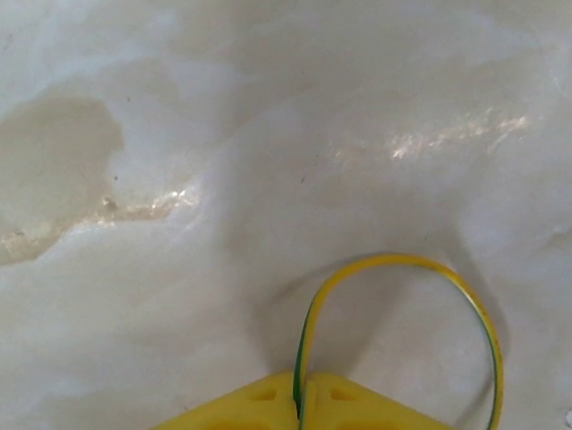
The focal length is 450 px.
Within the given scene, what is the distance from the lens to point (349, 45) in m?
0.085

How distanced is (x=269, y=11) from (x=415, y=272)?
0.058m

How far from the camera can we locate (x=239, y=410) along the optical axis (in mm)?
73

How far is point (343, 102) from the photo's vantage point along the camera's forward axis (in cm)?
8.6

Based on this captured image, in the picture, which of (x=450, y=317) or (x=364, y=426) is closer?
(x=364, y=426)

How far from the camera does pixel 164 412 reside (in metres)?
0.093

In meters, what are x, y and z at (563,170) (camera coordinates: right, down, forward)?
(0.057, -0.009, 0.091)

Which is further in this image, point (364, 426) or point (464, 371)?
point (464, 371)

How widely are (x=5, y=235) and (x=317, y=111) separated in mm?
64

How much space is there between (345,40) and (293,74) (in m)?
0.012

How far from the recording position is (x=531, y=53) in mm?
87

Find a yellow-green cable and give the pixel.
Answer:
[392, 258]

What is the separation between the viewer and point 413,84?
8.7 centimetres

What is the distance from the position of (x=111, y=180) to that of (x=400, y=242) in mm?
58

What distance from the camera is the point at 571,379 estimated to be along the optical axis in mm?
98

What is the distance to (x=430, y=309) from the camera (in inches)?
3.67

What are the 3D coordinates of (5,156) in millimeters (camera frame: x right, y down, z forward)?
(-52, -11, 84)
